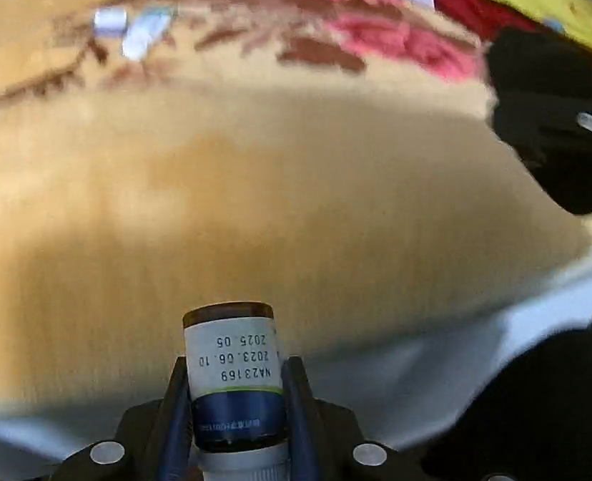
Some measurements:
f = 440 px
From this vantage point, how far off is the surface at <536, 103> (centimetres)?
Approximately 13.1 centimetres.
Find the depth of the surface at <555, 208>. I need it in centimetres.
The depth is 23.8 centimetres.
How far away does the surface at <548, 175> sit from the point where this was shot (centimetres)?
Around 13.8 centimetres.
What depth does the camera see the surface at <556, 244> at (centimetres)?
The surface at <556, 244> sits about 23.4 centimetres away.
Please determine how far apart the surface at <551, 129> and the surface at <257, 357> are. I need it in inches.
I get 4.8 inches.
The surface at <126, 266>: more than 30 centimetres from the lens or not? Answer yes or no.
no
